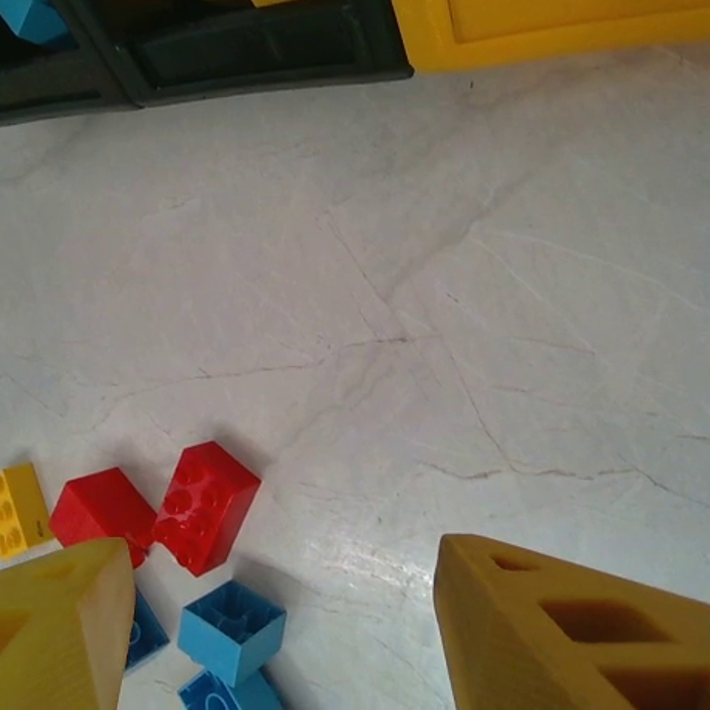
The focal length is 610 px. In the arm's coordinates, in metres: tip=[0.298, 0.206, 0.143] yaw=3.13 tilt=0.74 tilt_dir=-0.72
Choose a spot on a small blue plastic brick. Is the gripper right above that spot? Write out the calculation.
Small blue plastic brick: pixel (233, 628)
Where the gripper would land: (506, 442)
Offset right in the image ≈ -0.103 m
Offset up in the image ≈ -0.083 m
Image right, in the arm's axes = (cos(yaw), sin(yaw)) = (cos(3.13), sin(3.13)) = (-1.000, 0.012)
Image up, in the arm's axes = (-sin(yaw), cos(yaw)) = (-0.012, -1.000)
Move = offset right × image right + offset up × image up = -0.103 × (-1.000, 0.012) + (-0.083) × (-0.012, -1.000) = (0.104, 0.082) m
New position = tip + move = (0.298, 0.206) + (0.104, 0.082) = (0.402, 0.288) m
Distance to move = √(0.104² + 0.082²) = 0.132 m
Lined up (within 0.02 m)? 0.132 ≥ 0.02, so no
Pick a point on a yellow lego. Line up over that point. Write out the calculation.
Yellow lego: pixel (17, 517)
Where the gripper would land: (506, 442)
Offset right in the image ≈ -0.263 m
Offset up in the image ≈ -0.064 m
Image right, in the arm's axes = (cos(yaw), sin(yaw)) = (cos(3.13), sin(3.13)) = (-1.000, 0.012)
Image up, in the arm's axes = (-sin(yaw), cos(yaw)) = (-0.012, -1.000)
Move = offset right × image right + offset up × image up = -0.263 × (-1.000, 0.012) + (-0.064) × (-0.012, -1.000) = (0.264, 0.061) m
New position = tip + move = (0.298, 0.206) + (0.264, 0.061) = (0.562, 0.267) m
Distance to move = √(0.264² + 0.061²) = 0.271 m
Lined up already (within 0.02 m)? 0.271 ≥ 0.02, so no
